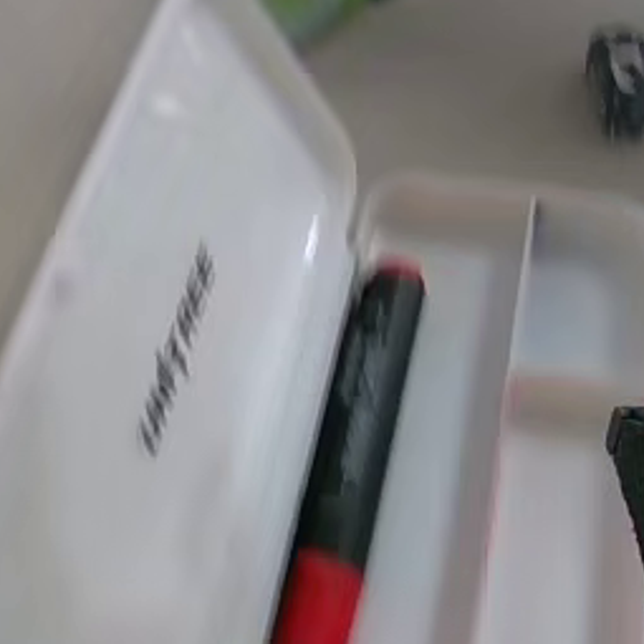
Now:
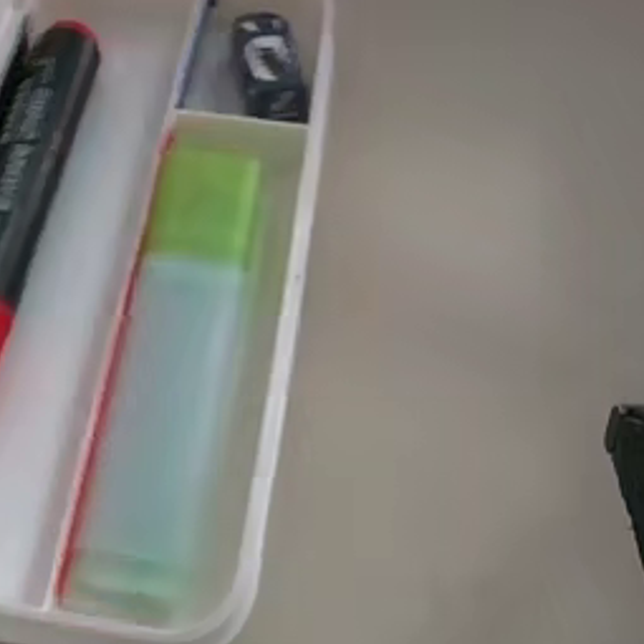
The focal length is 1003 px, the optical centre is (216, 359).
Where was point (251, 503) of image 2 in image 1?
out of view
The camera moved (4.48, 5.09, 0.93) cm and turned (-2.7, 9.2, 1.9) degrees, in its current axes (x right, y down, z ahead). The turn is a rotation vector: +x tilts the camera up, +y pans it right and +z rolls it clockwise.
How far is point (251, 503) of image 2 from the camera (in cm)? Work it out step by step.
Match in image 1: out of view, so can't triangulate
Depth by eye ~ 20.8 cm
